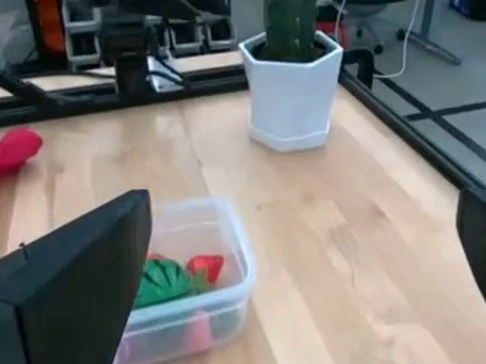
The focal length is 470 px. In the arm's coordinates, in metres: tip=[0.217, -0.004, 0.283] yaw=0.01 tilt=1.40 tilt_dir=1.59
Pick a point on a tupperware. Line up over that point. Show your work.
Tupperware: at (184, 278)
Where the gripper would land: below the image
Gap right in the image ≈ -0.083 m
Gap up in the image ≈ 0.205 m
Image right, in the arm's axes = (cos(yaw), sin(yaw)) = (cos(0.01), sin(0.01)) = (1.000, 0.010)
Image up, in the arm's axes = (-sin(yaw), cos(yaw)) = (-0.010, 1.000)
Move = gap right * image right + gap up * image up = -0.083 * (1.000, 0.010) + 0.205 * (-0.010, 1.000) = (-0.085, 0.204) m
Target = tip + move = (0.217, -0.004) + (-0.085, 0.204) = (0.132, 0.200) m
Length of the move = sqrt((-0.085)^2 + 0.204^2) = 0.221 m
Already lined up (within 0.02 m)? 0.221 >= 0.02, so no
